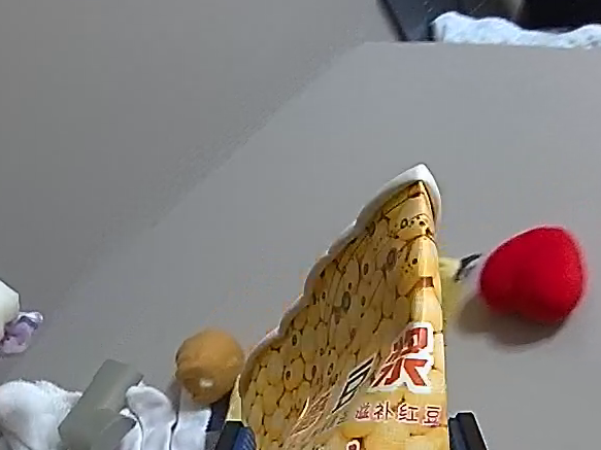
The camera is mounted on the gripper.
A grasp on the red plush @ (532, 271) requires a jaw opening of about 0.048 meters.
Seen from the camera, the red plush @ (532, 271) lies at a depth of 0.261 meters.
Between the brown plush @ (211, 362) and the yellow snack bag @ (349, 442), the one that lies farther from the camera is the brown plush.
